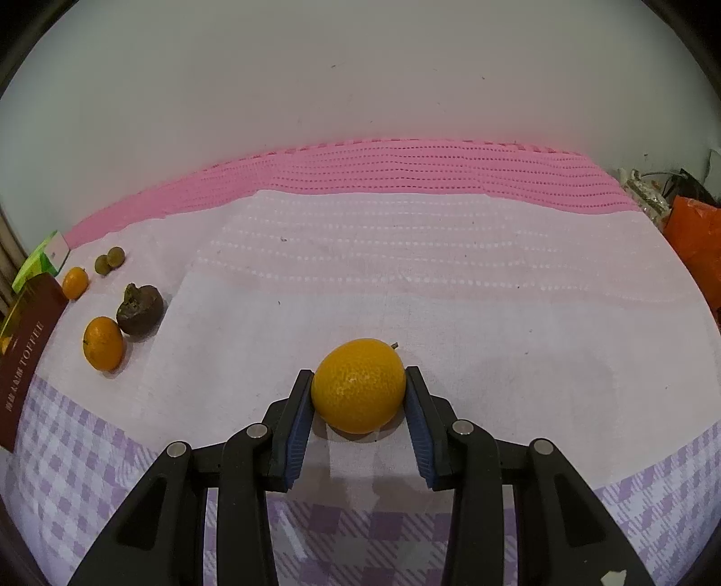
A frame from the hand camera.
Q1. The spot at pixel (530,391) and the spot at pixel (312,343): distance (metres)? Reply in plain English.
A1. About 0.115 m apart.

Q2. Tell me how far into the scene the spot at pixel (449,520) sits, measured from the camera. Use metres. Reply in plain English.
A2. It's about 0.083 m away.

Q3. Would you say the spot at pixel (530,391) lies more than 0.2 m from where the camera is?
A3. No

Q4. Is the spot at pixel (229,198) less than 0.5 m away from where the picture was taken?
A4. Yes

Q5. How far from the camera would you say the spot at pixel (312,343) is (metres)? Reply in plain English.
A5. It's 0.143 m away.

